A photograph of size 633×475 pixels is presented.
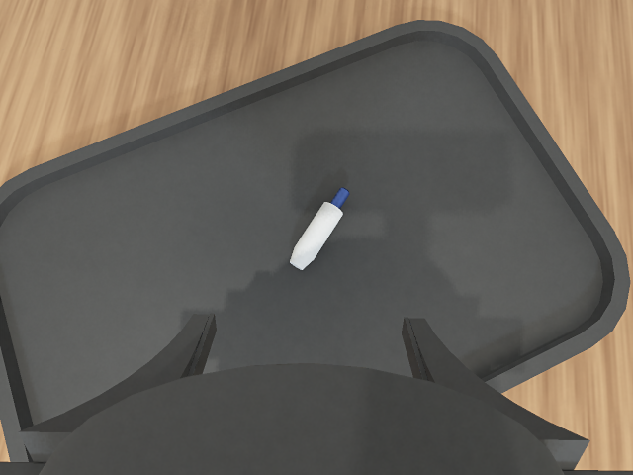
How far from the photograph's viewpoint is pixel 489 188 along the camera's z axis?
0.194m

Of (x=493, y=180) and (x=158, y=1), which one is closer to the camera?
(x=493, y=180)

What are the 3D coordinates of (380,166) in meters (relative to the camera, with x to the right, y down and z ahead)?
(0.032, -0.035, 0.197)

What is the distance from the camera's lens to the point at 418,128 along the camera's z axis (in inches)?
7.97

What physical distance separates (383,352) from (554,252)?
0.094 m

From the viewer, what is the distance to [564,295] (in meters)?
0.181

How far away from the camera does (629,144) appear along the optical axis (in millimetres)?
203

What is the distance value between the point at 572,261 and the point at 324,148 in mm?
129

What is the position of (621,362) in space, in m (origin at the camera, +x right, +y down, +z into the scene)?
(0.136, 0.056, 0.177)

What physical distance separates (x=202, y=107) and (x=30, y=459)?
0.169 meters

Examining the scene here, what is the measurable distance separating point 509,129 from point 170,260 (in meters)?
0.181

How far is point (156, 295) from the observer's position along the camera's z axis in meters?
0.182

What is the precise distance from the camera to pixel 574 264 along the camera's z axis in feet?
0.606

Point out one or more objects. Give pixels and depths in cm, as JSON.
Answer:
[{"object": "tray", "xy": [248, 191], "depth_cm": 19.4}, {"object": "plug", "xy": [318, 231], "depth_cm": 17.8}]

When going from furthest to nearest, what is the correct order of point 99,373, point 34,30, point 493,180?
point 34,30
point 493,180
point 99,373

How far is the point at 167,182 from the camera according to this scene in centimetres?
19.6

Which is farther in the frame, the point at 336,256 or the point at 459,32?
the point at 459,32

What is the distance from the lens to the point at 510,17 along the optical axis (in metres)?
0.223
